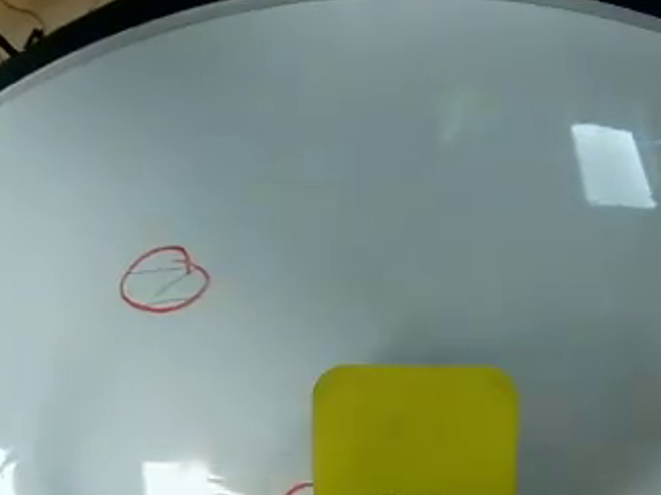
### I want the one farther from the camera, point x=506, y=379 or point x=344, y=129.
point x=344, y=129

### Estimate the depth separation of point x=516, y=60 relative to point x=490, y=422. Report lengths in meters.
0.083

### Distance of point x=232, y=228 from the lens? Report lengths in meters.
0.158

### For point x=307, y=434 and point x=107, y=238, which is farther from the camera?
point x=107, y=238

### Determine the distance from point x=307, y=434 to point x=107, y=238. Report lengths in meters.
0.117

